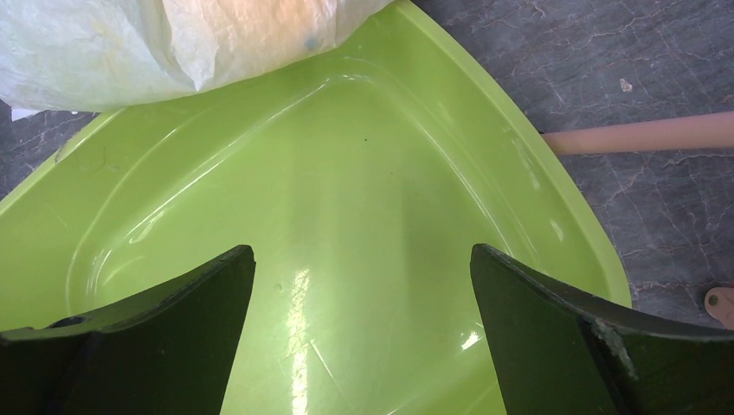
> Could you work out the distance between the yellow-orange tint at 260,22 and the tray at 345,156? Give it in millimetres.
approx. 124 millimetres
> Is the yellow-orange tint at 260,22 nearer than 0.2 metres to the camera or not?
yes
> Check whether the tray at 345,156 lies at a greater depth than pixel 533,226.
yes
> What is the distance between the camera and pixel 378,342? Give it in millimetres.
approx. 253 millimetres
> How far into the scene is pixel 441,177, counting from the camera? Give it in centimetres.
approx. 25.9 centimetres
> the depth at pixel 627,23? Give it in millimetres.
approx. 251 millimetres
